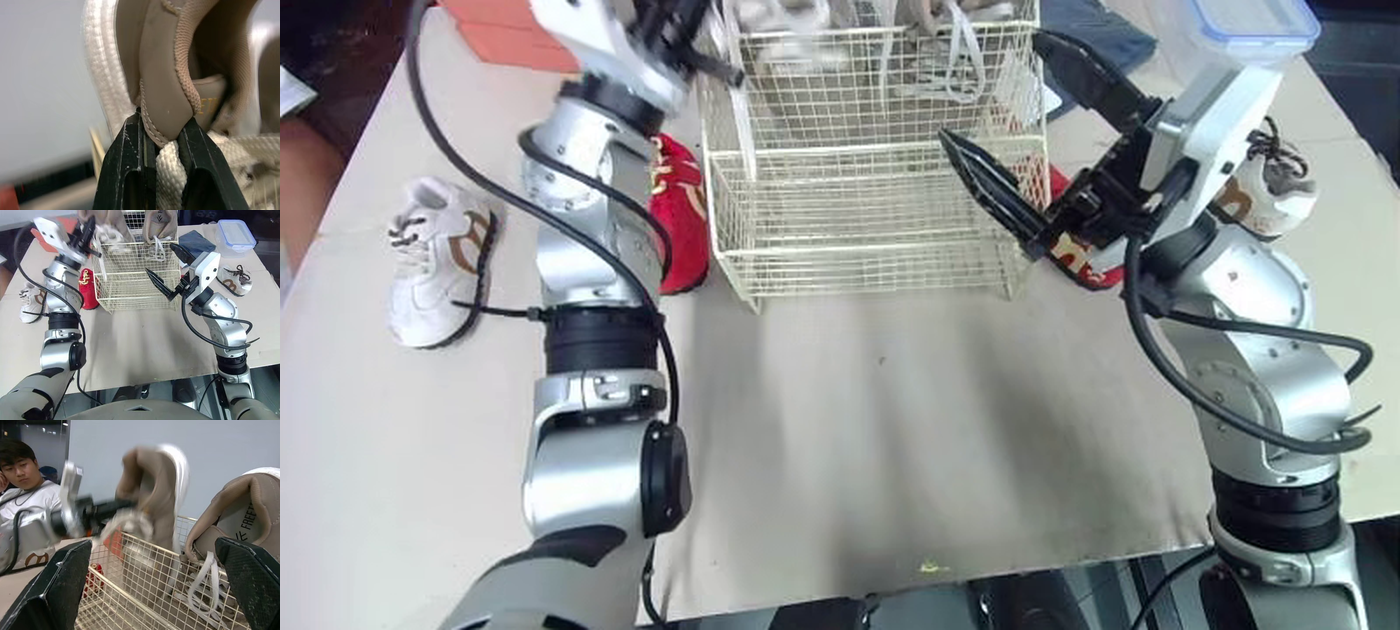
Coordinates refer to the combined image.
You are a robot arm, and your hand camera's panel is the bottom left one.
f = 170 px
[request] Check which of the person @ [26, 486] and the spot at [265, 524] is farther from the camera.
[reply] the person @ [26, 486]
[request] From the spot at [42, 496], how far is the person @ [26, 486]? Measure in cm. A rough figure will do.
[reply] 10 centimetres
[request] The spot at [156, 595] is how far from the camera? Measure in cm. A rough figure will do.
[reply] 25 centimetres
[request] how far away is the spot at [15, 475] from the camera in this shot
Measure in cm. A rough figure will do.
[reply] 89 centimetres
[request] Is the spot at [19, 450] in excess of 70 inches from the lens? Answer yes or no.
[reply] no
